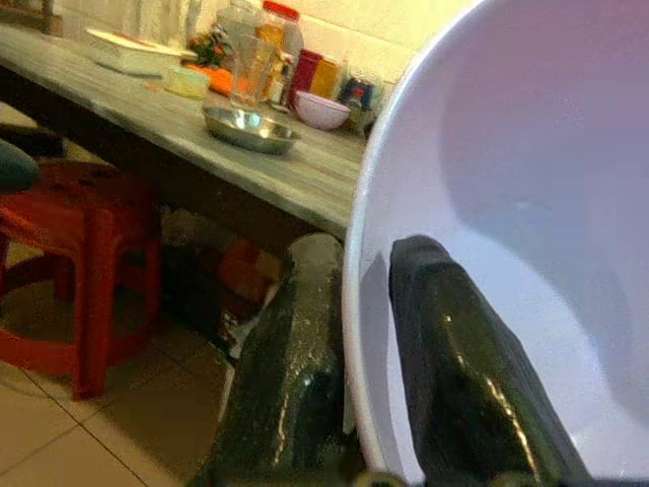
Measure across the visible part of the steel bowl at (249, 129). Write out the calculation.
Actual span ≈ 13.5 cm
Edge pixels: (205, 117), (294, 142)
Span in pixels = sqrt((294 - 205)^2 + (142 - 117)^2) = 92 px
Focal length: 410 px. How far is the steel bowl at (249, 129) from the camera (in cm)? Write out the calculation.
Distance = focal length * actual span / span in pixels = 410 * 13.5 / 92 = 60.2 cm
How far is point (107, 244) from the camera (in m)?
0.880
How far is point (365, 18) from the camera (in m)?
1.126
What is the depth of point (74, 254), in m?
0.875
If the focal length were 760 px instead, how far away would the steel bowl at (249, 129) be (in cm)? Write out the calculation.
Distance = focal length * actual span / span in pixels = 760 * 13.5 / 92 = 111.5 cm
